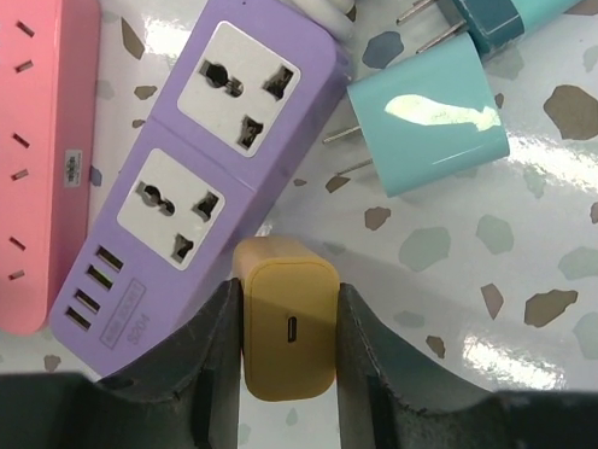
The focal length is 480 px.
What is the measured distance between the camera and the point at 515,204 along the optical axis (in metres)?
0.175

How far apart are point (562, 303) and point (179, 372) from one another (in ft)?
0.503

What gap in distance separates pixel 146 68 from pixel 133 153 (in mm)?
51

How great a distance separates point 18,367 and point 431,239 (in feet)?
0.703

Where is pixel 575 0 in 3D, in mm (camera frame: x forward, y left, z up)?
(145, -84, 68)

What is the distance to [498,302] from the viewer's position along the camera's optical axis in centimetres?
18.0

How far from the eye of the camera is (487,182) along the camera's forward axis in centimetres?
17.6

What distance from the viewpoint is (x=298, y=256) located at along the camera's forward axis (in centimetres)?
13.5

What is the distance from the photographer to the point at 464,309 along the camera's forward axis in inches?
7.22

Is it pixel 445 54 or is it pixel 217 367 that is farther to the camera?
pixel 445 54

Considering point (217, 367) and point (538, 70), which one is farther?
point (538, 70)

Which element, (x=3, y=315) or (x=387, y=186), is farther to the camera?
(x=3, y=315)

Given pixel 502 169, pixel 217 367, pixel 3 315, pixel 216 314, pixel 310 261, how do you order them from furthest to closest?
1. pixel 3 315
2. pixel 502 169
3. pixel 310 261
4. pixel 216 314
5. pixel 217 367

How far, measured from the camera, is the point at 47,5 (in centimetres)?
17.7

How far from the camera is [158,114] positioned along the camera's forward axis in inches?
6.59

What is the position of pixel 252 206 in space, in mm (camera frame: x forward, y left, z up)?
(167, 16, 6)

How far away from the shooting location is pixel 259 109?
157mm

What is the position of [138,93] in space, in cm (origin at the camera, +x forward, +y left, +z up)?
(20.5, 6.9, 5.6)

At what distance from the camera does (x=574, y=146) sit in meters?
0.168

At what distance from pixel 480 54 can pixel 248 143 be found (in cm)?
8.1

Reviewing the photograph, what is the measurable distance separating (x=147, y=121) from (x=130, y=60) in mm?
51

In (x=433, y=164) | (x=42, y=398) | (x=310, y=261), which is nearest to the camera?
(x=42, y=398)

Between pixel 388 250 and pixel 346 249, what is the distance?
0.66 inches
